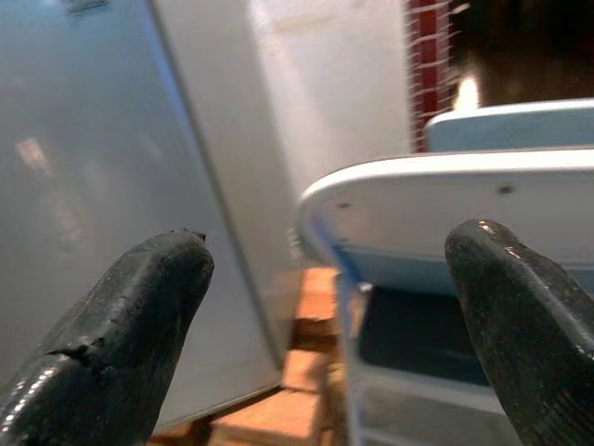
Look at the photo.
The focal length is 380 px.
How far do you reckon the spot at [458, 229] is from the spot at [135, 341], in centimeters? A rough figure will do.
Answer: about 8 centimeters
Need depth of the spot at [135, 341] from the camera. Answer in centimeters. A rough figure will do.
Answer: about 6 centimeters
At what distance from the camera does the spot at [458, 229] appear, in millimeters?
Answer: about 98 millimeters
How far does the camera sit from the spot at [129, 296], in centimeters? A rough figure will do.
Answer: about 7 centimeters
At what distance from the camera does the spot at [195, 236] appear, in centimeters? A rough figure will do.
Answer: about 10 centimeters
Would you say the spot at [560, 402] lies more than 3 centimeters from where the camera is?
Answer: yep
